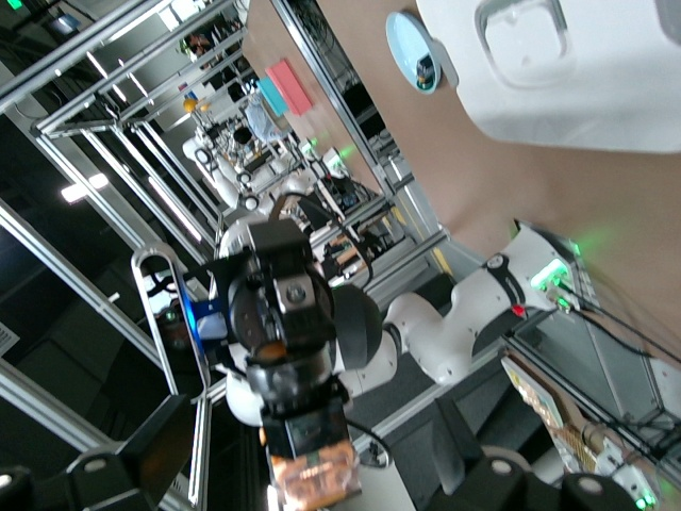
When you look at this photo, can you tell me which of the two, the point at (415, 96) or the point at (265, 373), is positioned farther away from the camera that took it?
Answer:
point at (415, 96)
What is the distance between the camera and the switch seen at (311, 461)? [inches] Roughly is fine. Just the number.
Answer:
6
depth of the point at (225, 302)
[inches] Roughly is fine. Just the number.
Answer:
12
Tell me the distance between the point at (225, 302) and the switch seen at (311, 461). [inches] Roughly is fine. Just the number.
Answer:
7
The point at (415, 96) from the point at (346, 22), distance? [inches] Roughly is fine. Just the number.
Answer:
13
Where along the depth axis is the point at (317, 307), counting from the camera? [inches] Roughly is fine. Just the number.
Answer:
7
